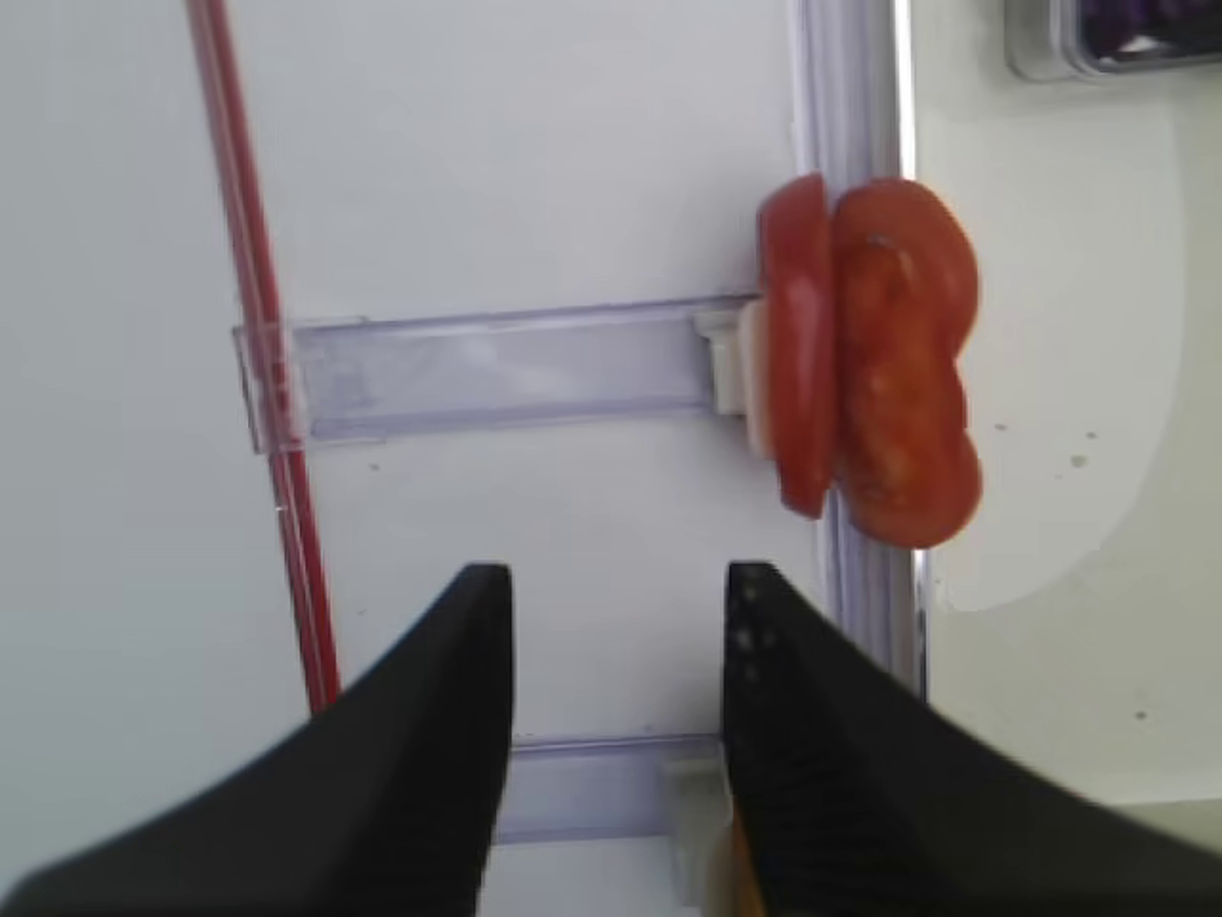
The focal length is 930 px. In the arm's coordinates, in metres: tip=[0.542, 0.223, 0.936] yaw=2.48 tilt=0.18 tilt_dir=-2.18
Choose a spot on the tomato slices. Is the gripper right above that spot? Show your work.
Tomato slices: pixel (869, 373)
Where the gripper would land: (616, 402)
Error right in the picture ≈ 0.063 m
Error up in the picture ≈ 0.016 m
Picture right, in the arm's axes = (cos(yaw), sin(yaw)) = (cos(2.48), sin(2.48)) = (-0.789, 0.614)
Picture up, in the arm's axes = (-sin(yaw), cos(yaw)) = (-0.614, -0.789)
Move = error right * picture right + error up * picture up = 0.063 * (-0.789, 0.614) + 0.016 * (-0.614, -0.789) = (-0.060, 0.026) m
New position = tip + move = (0.542, 0.223) + (-0.060, 0.026) = (0.482, 0.249) m
Distance to move = sqrt((-0.060)^2 + 0.026^2) = 0.065 m
Lined up (within 0.02 m)? 0.065 >= 0.02, so no
